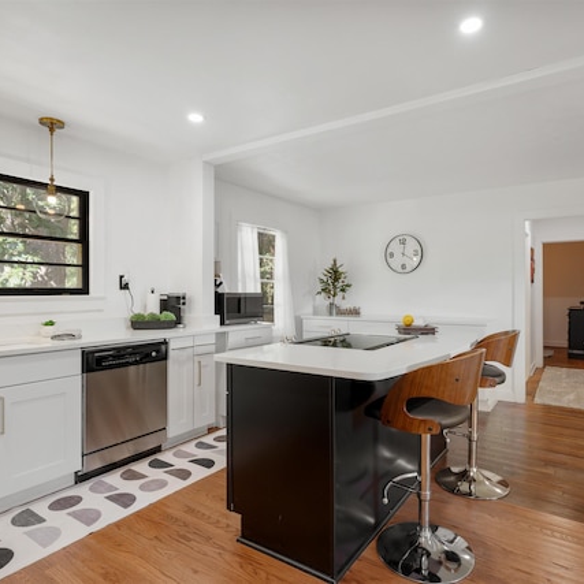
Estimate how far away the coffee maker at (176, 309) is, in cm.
370.3
